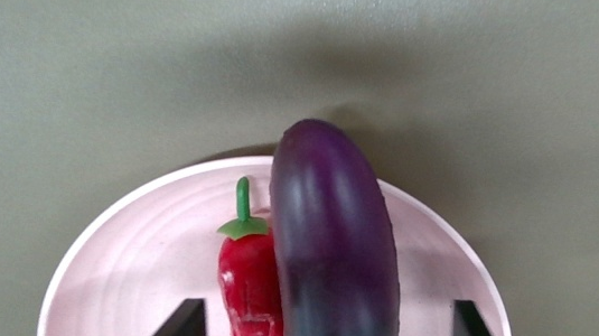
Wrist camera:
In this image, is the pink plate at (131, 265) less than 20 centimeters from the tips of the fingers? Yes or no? yes
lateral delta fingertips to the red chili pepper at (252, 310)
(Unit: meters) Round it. 0.03 meters to the left
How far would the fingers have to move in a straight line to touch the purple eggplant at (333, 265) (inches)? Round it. 2 inches
